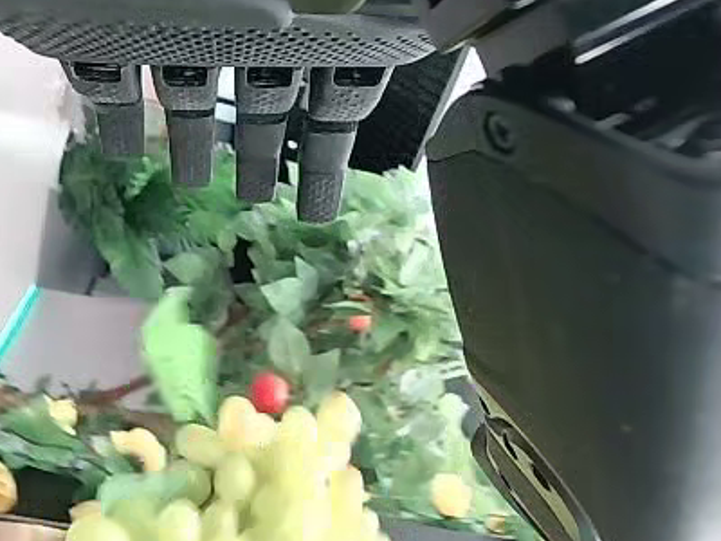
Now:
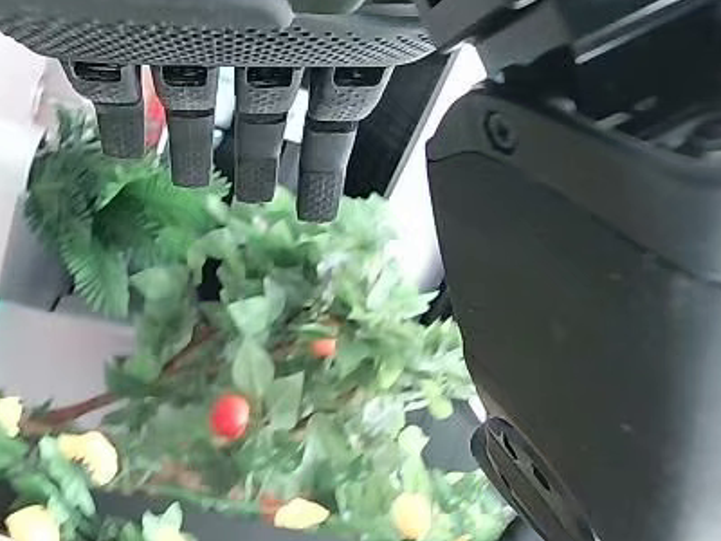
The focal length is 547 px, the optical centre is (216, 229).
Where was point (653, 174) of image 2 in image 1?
on the gripper
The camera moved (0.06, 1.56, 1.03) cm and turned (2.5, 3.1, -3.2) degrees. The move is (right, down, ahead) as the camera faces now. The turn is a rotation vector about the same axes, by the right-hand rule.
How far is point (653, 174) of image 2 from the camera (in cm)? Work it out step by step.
Same point in image 1: it moves with the camera, so can't triangulate
Depth by eye: about 5.2 cm
